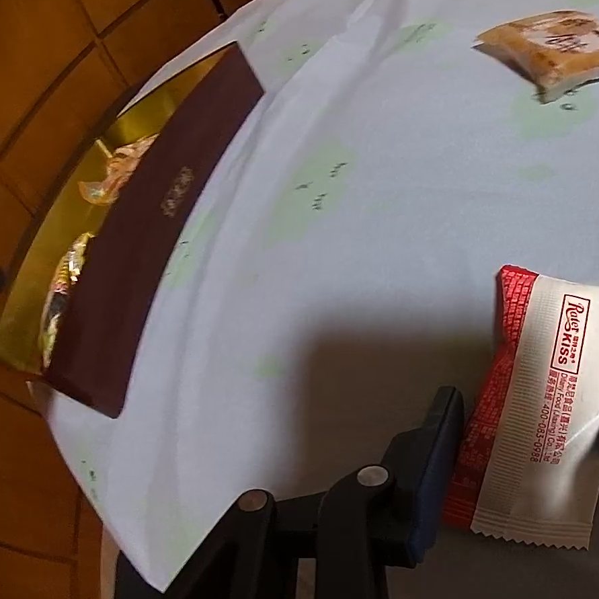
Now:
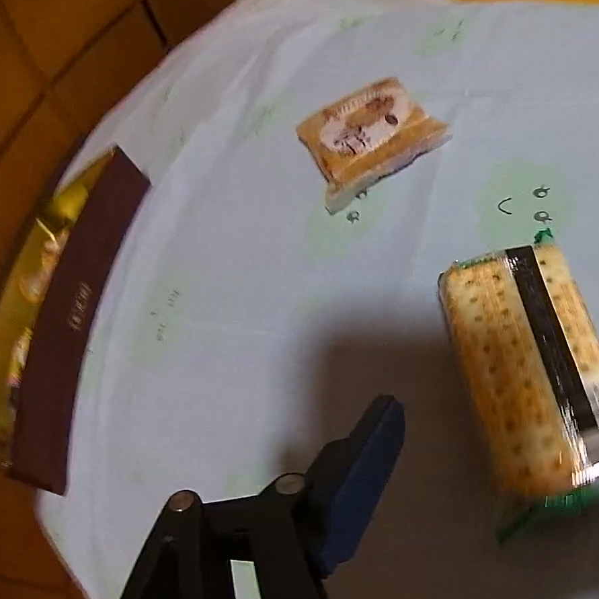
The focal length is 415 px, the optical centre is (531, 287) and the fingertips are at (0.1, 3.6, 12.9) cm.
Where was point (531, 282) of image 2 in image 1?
out of view
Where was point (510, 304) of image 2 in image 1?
out of view
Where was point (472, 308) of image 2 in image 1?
out of view
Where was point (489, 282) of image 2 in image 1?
out of view
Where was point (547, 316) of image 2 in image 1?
out of view
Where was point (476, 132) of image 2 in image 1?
out of view
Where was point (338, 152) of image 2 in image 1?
[555, 49]
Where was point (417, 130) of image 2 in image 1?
out of view
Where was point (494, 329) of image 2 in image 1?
out of view
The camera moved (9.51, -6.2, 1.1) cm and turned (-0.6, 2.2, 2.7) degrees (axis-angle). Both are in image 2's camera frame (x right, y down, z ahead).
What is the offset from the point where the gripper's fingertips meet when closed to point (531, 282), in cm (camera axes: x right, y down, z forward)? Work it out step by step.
In image 1: out of view, so can't triangulate
Estimated depth ~ 14.9 cm
Right of the camera = (x - centre x) * depth / focal length = (531 - 531) * 14.9 / 415 = 0.0 cm
Down from the camera = (y - centre y) * depth / focal length = (282 - 287) * 14.9 / 415 = -0.2 cm
Offset = (right, down, depth) - fingertips = (0.0, -0.2, 14.9) - (0.1, 3.6, 12.9) = (-0.1, -3.8, 2.0) cm
If I closed now, would that point be between the fingertips? no
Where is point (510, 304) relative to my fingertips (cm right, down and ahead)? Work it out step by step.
In image 1: out of view, so can't triangulate
Estimated depth ~ 14.5 cm
Right of the camera = (x - centre x) * depth / focal length = (510 - 531) * 14.5 / 415 = -0.7 cm
Down from the camera = (y - centre y) * depth / focal length = (304 - 287) * 14.5 / 415 = 0.6 cm
Offset = (right, down, depth) - fingertips = (-0.7, 0.6, 14.5) - (0.1, 3.6, 12.9) = (-0.8, -3.0, 1.6) cm
If I closed now, would that point be between the fingertips? no
